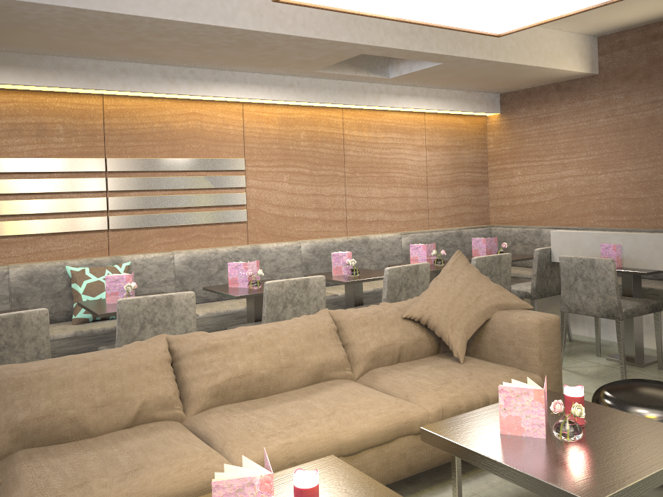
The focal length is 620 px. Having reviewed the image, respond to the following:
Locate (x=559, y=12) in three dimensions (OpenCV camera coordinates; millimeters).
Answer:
(903, -930, 2383)

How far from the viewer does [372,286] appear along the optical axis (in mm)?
5089

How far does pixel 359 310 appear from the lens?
302 centimetres

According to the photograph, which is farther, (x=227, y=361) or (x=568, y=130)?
(x=568, y=130)

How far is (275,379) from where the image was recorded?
8.54 ft

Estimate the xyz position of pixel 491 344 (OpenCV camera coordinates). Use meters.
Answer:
(0.77, 0.46, 3.05)

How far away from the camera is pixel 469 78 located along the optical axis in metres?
5.25

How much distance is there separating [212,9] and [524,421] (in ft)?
8.49

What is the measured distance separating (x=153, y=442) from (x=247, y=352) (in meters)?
0.54

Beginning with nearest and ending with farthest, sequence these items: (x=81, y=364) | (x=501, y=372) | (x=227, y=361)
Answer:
(x=81, y=364)
(x=227, y=361)
(x=501, y=372)

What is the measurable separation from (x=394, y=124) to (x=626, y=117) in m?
1.96

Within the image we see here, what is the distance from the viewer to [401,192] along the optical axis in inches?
228

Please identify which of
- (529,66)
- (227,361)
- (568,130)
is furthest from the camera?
(568,130)

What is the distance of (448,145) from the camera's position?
6082 mm

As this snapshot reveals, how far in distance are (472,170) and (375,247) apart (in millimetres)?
1574

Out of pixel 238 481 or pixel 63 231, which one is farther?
pixel 63 231

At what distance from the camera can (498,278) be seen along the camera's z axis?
436 centimetres

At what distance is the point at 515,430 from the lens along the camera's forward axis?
6.82ft

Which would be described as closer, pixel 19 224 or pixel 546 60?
pixel 19 224

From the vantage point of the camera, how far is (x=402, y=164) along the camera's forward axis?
5.77 meters

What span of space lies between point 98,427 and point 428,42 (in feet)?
10.5

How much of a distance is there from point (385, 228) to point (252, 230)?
1.35 m

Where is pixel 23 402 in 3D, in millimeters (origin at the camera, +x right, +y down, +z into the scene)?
(-1035, 514, 2117)
